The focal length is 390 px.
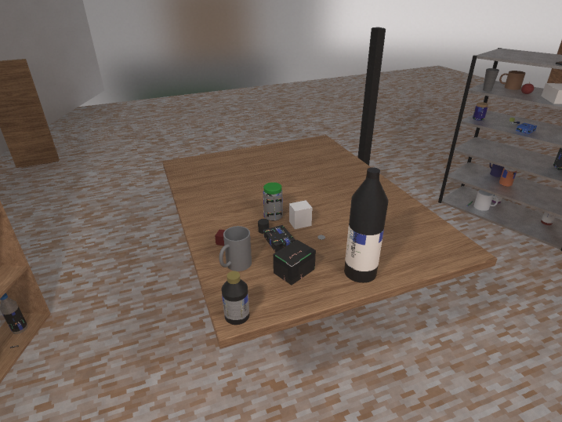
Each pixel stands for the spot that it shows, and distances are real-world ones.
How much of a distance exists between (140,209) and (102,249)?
461 millimetres

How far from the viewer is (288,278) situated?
3.402 ft

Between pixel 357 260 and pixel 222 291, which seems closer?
pixel 222 291

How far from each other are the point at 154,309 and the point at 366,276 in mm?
1212

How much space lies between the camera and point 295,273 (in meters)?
1.03

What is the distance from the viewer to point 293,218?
1255mm

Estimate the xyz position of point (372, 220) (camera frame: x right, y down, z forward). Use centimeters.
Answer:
(22.0, 2.2, 94.3)

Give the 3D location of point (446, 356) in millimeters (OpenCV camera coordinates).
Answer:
(684, 602, 1635)

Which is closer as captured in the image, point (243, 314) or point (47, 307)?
point (243, 314)

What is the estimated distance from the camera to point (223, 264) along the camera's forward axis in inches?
41.47

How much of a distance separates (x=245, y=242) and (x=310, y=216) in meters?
0.29

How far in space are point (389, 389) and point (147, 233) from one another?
5.345ft

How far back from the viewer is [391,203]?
140.0cm

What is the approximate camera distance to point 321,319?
1.81 metres

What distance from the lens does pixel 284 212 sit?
1356mm

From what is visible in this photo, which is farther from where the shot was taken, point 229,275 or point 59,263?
point 59,263

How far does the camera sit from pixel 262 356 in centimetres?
163.3
